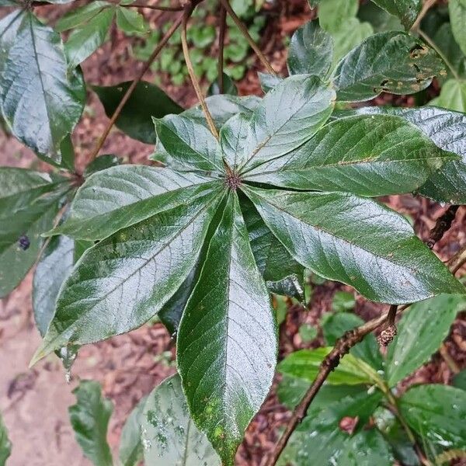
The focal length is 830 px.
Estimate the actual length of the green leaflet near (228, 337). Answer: 6 inches.
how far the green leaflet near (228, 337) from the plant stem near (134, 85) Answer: 12 inches.
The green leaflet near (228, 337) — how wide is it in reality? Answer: 2 inches.
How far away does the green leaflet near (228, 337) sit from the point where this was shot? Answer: 18 inches.
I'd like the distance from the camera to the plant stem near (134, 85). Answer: 27 inches.
